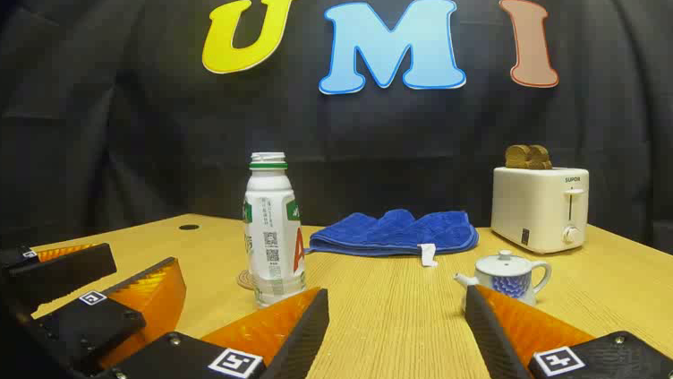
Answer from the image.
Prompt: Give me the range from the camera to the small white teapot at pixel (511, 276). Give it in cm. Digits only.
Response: 22

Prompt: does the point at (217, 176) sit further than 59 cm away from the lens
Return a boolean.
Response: true

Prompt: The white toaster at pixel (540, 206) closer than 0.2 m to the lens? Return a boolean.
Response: false

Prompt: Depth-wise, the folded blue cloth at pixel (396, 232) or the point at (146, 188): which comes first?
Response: folded blue cloth at pixel (396, 232)

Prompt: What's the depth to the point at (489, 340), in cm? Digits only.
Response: 9

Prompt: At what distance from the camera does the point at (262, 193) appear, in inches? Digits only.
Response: 10

